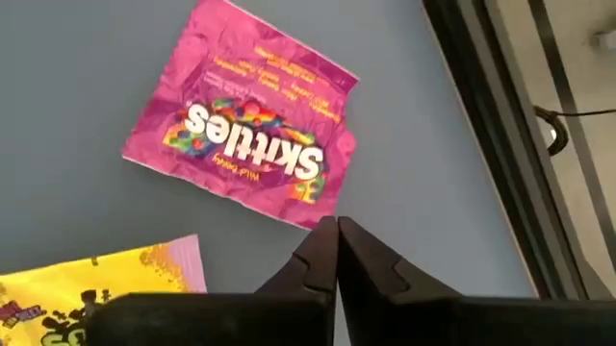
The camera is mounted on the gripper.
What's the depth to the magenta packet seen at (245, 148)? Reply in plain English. Estimated at 0.126m.
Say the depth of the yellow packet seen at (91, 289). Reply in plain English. Around 0.112m.
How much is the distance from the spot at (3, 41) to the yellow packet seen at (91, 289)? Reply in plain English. It comes to 0.092m.
